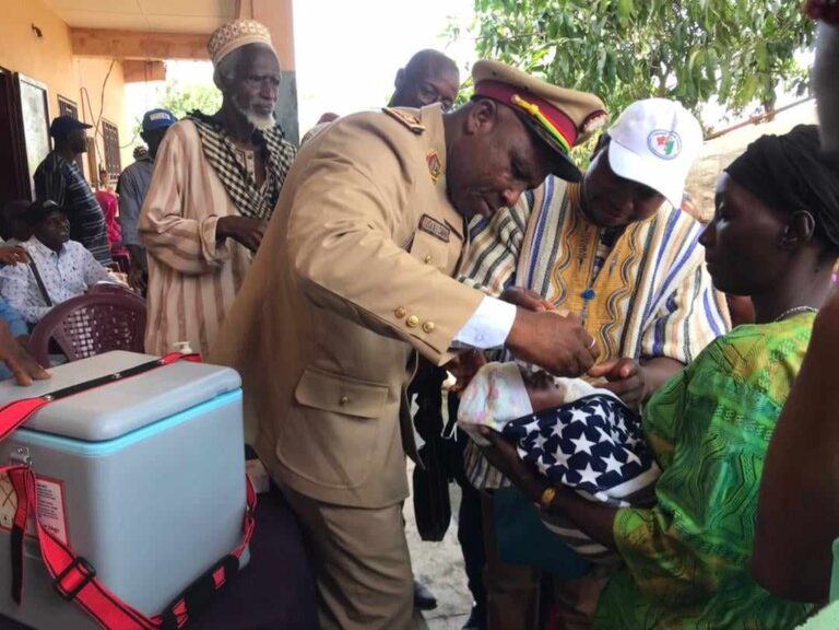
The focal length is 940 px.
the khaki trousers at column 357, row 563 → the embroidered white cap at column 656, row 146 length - 1.10 metres
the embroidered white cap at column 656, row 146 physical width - 0.22 metres
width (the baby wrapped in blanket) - 0.26 metres
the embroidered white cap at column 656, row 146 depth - 2.03 metres
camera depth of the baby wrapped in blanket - 1.66 metres
